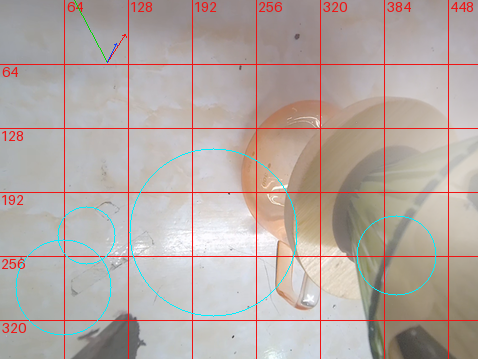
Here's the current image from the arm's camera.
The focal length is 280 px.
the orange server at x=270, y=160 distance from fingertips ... 14.2 cm
